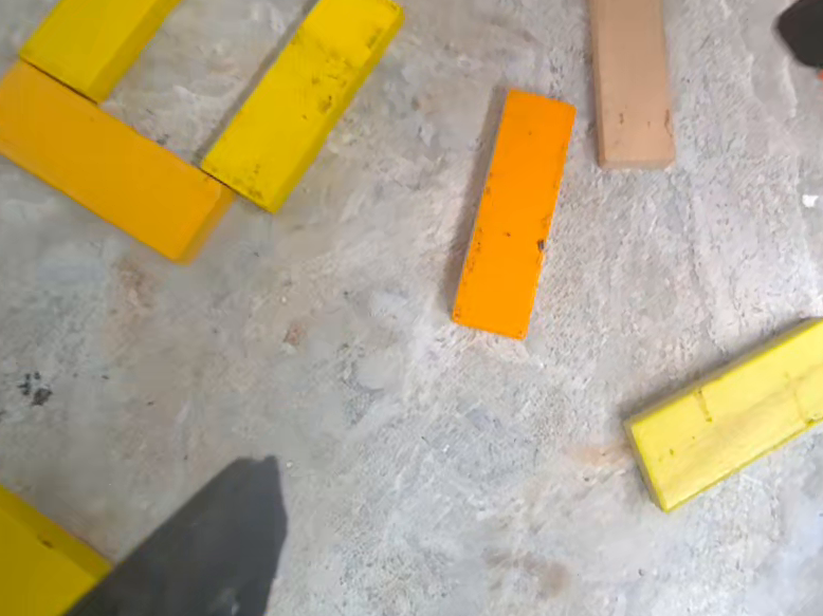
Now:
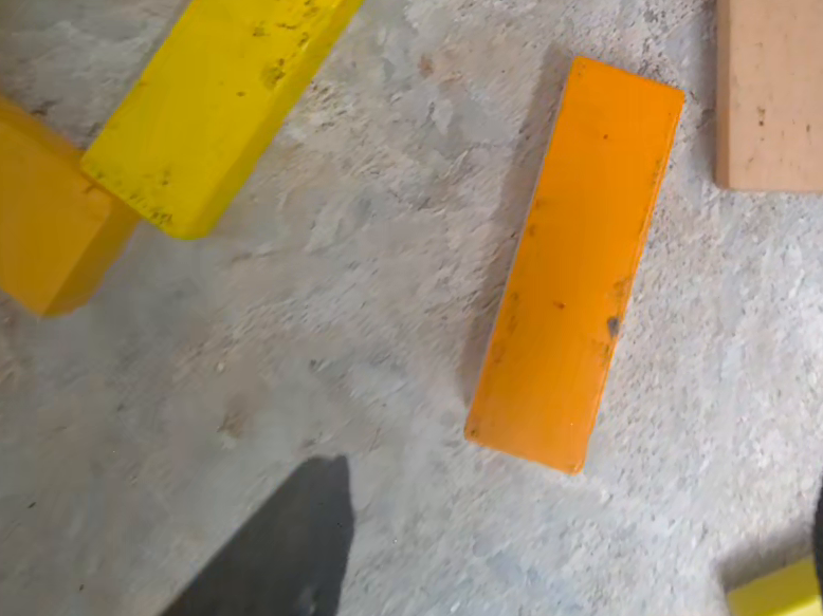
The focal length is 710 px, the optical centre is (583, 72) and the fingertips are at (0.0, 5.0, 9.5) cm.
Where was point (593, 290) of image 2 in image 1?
[528, 223]
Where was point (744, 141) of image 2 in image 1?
[612, 132]
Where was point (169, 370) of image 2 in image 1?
[249, 304]
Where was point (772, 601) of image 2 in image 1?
[651, 417]
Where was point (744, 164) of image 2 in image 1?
[613, 145]
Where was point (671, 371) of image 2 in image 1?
[579, 283]
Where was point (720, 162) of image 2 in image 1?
[600, 149]
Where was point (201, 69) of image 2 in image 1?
[279, 103]
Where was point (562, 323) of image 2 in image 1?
[510, 245]
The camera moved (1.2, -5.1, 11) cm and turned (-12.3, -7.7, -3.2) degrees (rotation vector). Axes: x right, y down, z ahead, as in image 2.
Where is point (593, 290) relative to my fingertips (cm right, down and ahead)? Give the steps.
Same point in image 1: (528, 223)
Lens distortion: small
With the camera's turn undone = (528, 223) rotated by (12.3, 7.7, 3.2) degrees = (620, 68)
Parallax in y = 68 − 290 = -222 px
Pixels from centre = 68 − 72 = -4 px
Depth = (focal length × move down − pixels from centre × move ahead) / parallax = (710 × (-5.1) − (-4) × 11) / (-222) = (-3621 − (-44)) / (-222) = -3577 / (-222) = 16.1 cm
Right of the camera ≈ 0.2 cm
Down from the camera ≈ 4.6 cm
Offset = (right, down, depth) − fingertips = (0.2, 4.6, 16.1) − (0.0, 5.0, 9.5) = (0.2, -0.4, 6.6) cm
Between the fingers? no
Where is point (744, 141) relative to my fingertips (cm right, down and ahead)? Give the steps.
Same point in image 1: (612, 132)
Lens distortion: small
With the camera's turn undone = (612, 132) rotated by (12.3, 7.7, 3.2) degrees = (710, -17)
Parallax in y = -17 − 141 = -158 px
Pixels from centre = -17 − 72 = -89 px
Depth = (focal length × move down − pixels from centre × move ahead) / parallax = (710 × (-5.1) − (-89) × 11) / (-158) = (-3621 − (-979)) / (-158) = -2642 / (-158) = 16.7 cm
Right of the camera = (x − centre x) × depth / focal length = (744 − 583) × 16.7 / 710 = 3.8 cm
Down from the camera = (y − centre y) × depth / focal length = (141 − 72) × 16.7 / 710 = 1.6 cm
Offset = (right, down, depth) − fingertips = (3.8, 1.6, 16.7) − (0.0, 5.0, 9.5) = (3.8, -3.4, 7.2) cm
Between the fingers? no
